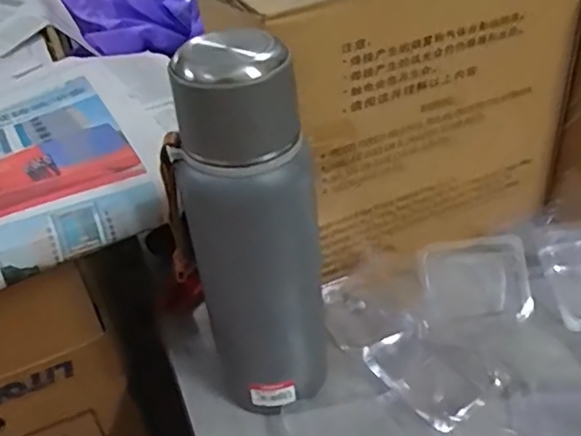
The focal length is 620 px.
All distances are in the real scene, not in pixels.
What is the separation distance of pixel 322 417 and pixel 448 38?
298 mm

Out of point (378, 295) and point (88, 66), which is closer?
point (378, 295)

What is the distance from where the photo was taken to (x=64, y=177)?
1.428 ft

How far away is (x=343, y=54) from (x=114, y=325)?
318mm

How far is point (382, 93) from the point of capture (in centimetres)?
45.4

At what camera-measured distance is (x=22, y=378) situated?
1.784ft

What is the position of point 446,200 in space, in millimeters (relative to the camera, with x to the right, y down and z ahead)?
(140, -16, 550)

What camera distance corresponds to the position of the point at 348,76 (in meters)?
0.432

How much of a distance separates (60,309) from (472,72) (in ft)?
1.262

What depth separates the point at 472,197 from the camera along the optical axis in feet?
1.842

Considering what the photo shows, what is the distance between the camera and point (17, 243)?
0.389 metres

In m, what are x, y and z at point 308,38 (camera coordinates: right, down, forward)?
(0.012, -0.116, 0.398)

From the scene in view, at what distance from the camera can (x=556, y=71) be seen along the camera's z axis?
0.518m

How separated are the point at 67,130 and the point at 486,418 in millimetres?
395

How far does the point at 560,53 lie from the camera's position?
508 mm

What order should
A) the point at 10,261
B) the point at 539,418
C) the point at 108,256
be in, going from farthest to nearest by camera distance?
the point at 108,256 > the point at 539,418 > the point at 10,261

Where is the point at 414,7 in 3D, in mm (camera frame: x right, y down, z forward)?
(86, -145, 423)

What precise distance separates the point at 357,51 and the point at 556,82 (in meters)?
0.210

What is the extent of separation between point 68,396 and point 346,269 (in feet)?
0.939

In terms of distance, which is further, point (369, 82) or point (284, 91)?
point (369, 82)

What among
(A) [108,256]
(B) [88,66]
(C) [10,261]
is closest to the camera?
(C) [10,261]

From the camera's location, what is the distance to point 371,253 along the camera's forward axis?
544mm
